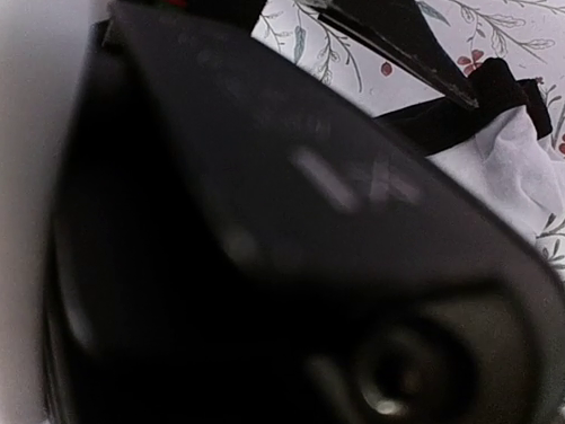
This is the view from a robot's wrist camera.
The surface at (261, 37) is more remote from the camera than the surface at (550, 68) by 0.114 m.
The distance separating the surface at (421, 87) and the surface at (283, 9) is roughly 0.126 m.
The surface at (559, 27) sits 0.120 m from the camera.
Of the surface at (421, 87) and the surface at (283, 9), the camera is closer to the surface at (421, 87).
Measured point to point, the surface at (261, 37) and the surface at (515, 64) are 0.161 m apart.
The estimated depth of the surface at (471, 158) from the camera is 0.120 m.
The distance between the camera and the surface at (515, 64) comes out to 0.129 m.
